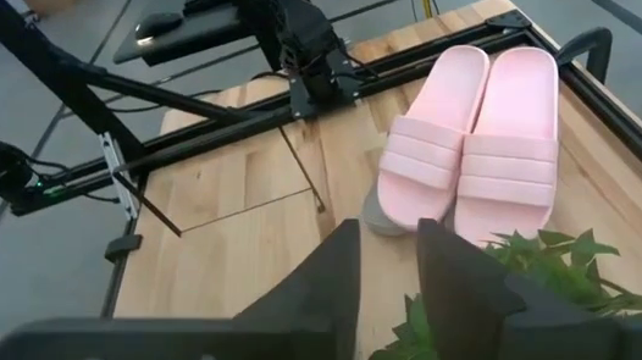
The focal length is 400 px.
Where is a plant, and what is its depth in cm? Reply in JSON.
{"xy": [555, 258], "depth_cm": 29.2}
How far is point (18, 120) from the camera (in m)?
3.32
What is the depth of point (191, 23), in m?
1.02
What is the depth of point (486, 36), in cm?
72.2
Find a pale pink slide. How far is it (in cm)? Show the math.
Location: (420, 160)
Edges: (392, 124), (462, 144)
Apparent span = sqrt((462 - 392)**2 + (144 - 124)**2) = 73 px
Real span ~ 9.0 cm
Depth = focal length * real span / apparent span = 400 * 9.0 / 73 = 49.3 cm
